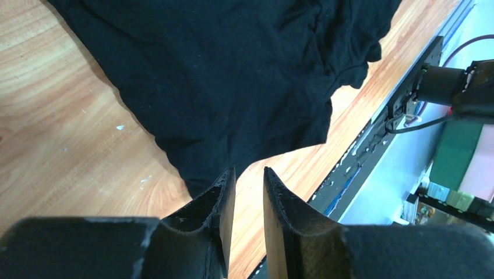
| remaining stroke from the jaw tips to the fabric at pixel (227, 69) | 68 millimetres |
| left or right from the jaws to the fabric at pixel (227, 69) | left |
